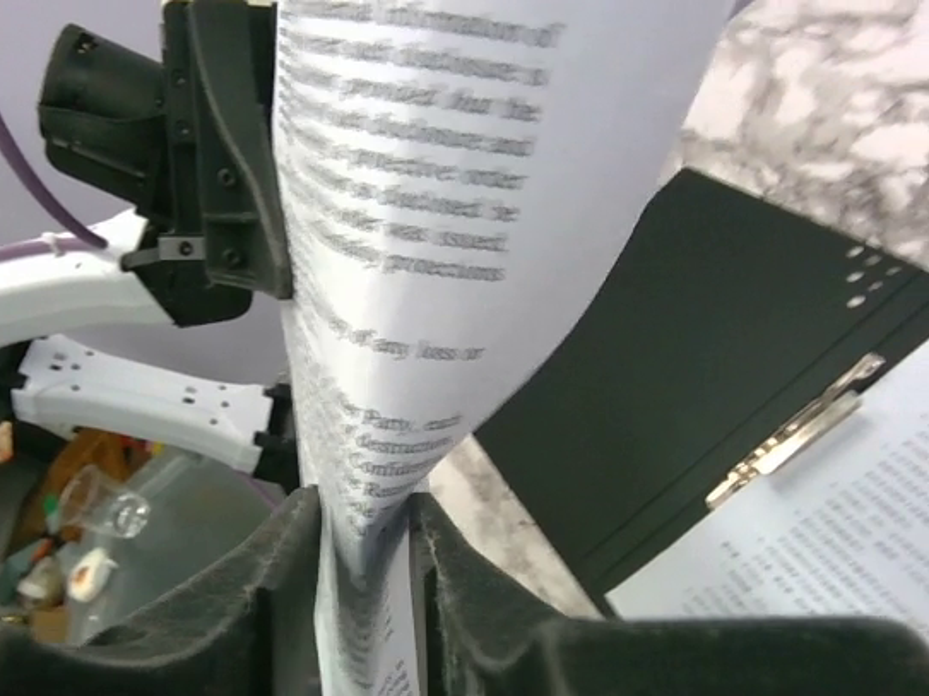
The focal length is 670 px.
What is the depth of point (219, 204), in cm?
25.8
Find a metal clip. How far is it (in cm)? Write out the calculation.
Location: (837, 402)
Endpoints: (713, 508), (883, 363)
Apparent size = √((883 - 713)² + (508 - 363)²) = 223 px
True size ≈ 13.7 cm
Depth = focal length × true size / apparent size = 670 × 13.7 / 223 = 41.2 cm
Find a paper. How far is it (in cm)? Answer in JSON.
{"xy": [825, 537], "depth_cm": 39.1}
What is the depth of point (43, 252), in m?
0.42
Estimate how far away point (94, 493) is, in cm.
92.6
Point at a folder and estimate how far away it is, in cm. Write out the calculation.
Location: (741, 324)
Endpoints: (533, 515), (830, 229)
Apparent size = √((830 - 533)² + (515 - 229)²) = 412 px
True size ≈ 30.3 cm
Depth = focal length × true size / apparent size = 670 × 30.3 / 412 = 49.3 cm
